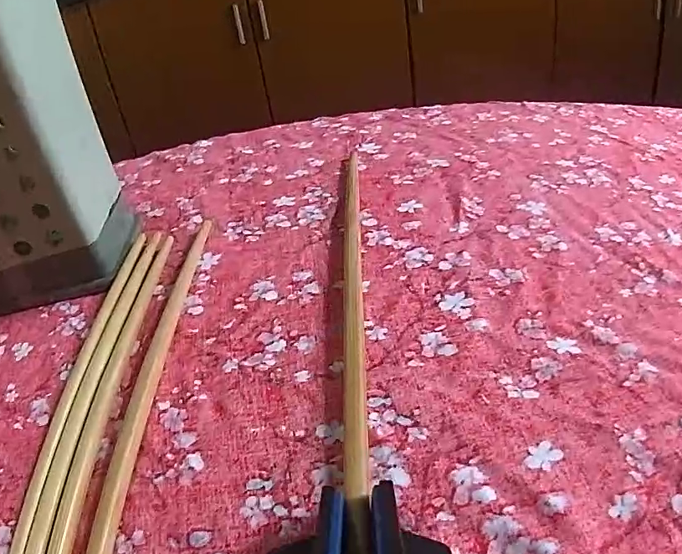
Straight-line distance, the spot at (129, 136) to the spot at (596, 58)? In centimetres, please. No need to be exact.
Approx. 128 cm
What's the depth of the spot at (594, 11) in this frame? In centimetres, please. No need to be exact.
Approx. 116 cm
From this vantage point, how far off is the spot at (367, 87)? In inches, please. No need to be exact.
Approx. 50 in
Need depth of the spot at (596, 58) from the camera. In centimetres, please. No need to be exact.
Approx. 126 cm
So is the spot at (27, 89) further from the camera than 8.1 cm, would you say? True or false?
True
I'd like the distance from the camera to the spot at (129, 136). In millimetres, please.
Approx. 1240 mm
